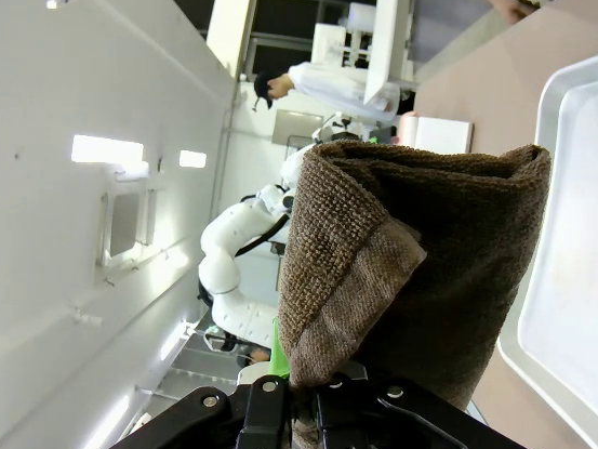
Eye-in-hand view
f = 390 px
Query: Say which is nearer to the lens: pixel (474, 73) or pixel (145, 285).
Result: Pixel (474, 73)
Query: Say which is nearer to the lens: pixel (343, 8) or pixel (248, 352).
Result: Pixel (248, 352)
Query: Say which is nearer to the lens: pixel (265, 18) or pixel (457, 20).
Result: Pixel (457, 20)
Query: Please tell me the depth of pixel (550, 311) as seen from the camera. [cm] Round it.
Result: 39 cm
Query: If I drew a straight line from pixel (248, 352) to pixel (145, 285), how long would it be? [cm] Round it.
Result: 140 cm
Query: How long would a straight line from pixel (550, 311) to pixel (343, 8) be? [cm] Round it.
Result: 671 cm
